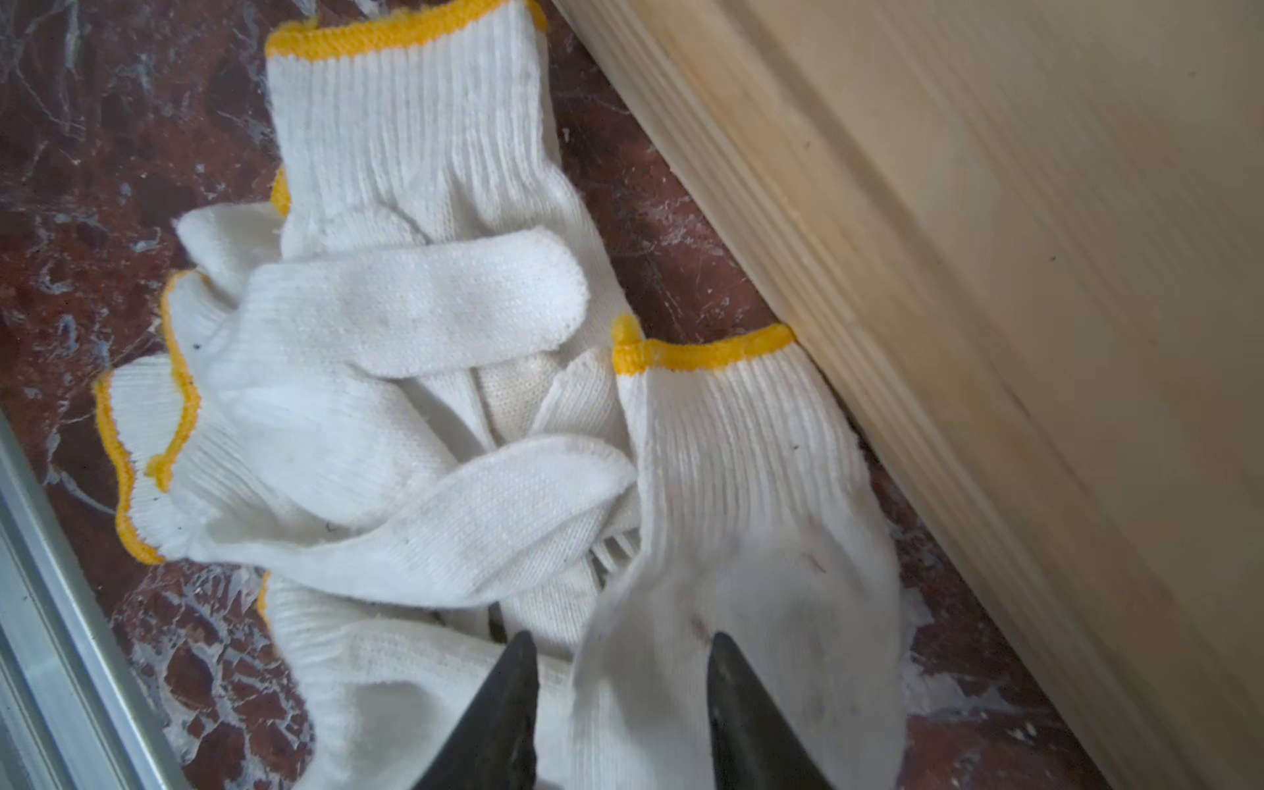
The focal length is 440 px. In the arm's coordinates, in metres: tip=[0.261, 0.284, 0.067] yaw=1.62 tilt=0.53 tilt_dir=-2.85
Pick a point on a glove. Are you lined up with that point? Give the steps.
Glove: pixel (765, 561)
Where the gripper would land: (628, 624)
Offset right in the image ≈ 0.036 m
Offset up in the image ≈ 0.011 m
Image right, in the arm's axes = (cos(yaw), sin(yaw)) = (cos(1.62), sin(1.62)) = (-0.049, 0.999)
Image up, in the arm's axes = (-sin(yaw), cos(yaw)) = (-0.999, -0.049)
Move = offset right · image right + offset up · image up = 0.036 · (-0.049, 0.999) + 0.011 · (-0.999, -0.049) = (-0.013, 0.035) m
Goal = tip + move = (0.261, 0.284) + (-0.013, 0.035) = (0.248, 0.319) m
Length of the move = √((-0.013)² + 0.035²) = 0.037 m
Lined up (within 0.02 m)? 0.037 ≥ 0.02, so no
